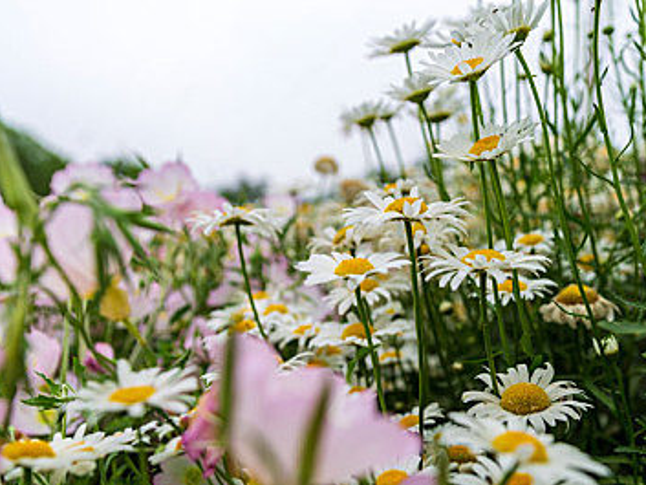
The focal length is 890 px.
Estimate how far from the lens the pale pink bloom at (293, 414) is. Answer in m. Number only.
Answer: 0.196
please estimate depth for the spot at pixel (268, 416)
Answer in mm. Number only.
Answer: 196
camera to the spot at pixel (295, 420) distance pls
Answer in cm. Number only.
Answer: 19.6
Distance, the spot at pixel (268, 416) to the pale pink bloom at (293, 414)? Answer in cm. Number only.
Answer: 0.6
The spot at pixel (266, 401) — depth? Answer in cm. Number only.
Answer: 19.8
